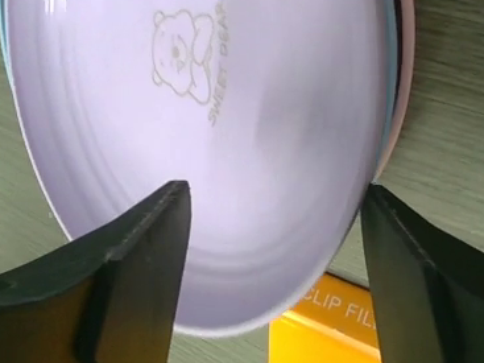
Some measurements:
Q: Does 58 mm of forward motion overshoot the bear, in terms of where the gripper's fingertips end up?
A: no
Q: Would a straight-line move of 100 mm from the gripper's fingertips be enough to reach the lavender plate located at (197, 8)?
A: yes
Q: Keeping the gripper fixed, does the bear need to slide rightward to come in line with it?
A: yes
